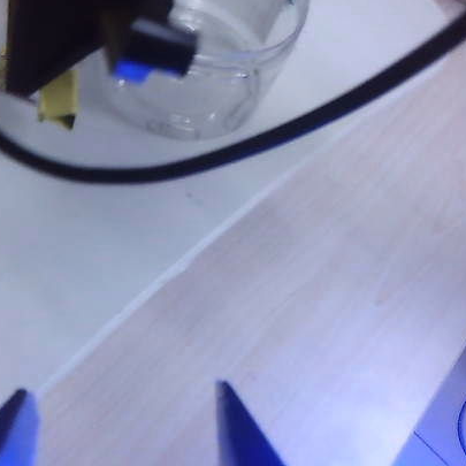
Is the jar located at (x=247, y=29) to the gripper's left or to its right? Right
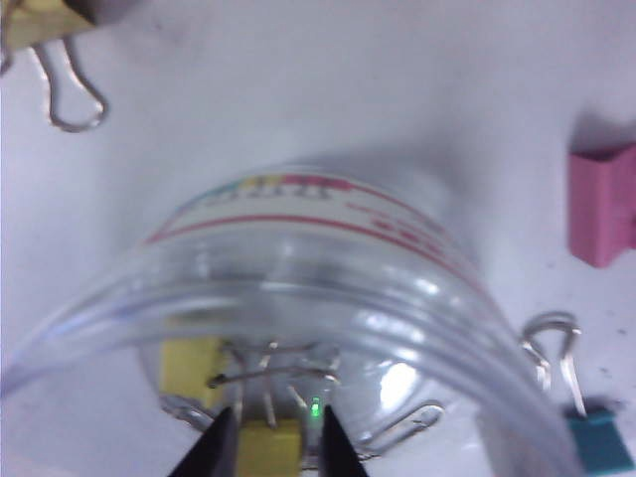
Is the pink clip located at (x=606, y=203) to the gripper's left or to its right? Right
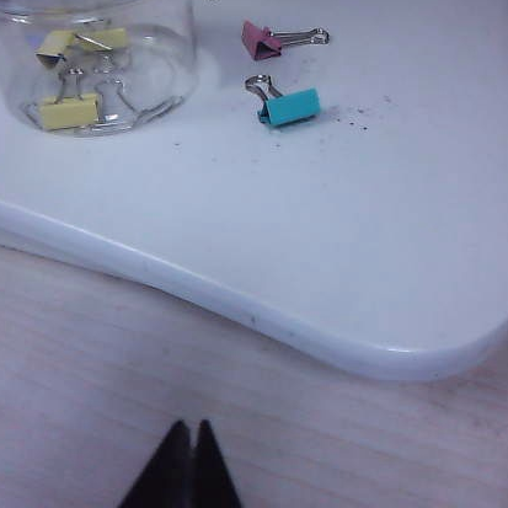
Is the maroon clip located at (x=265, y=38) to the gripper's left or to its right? Right
